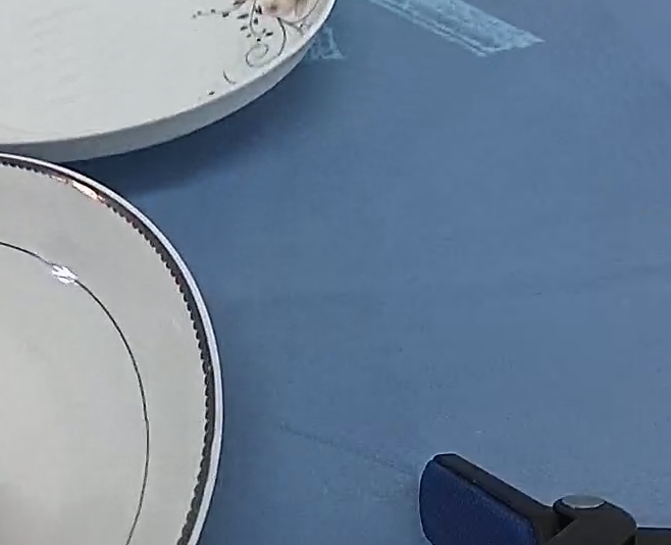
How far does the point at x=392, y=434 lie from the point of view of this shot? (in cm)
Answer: 17.8
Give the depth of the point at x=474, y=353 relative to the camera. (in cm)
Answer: 19.4
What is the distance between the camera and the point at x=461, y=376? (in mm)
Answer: 189
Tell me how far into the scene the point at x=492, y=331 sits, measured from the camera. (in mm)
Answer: 199
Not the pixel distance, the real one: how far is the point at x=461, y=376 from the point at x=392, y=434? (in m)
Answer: 0.024
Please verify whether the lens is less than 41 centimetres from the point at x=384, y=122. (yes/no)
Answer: yes
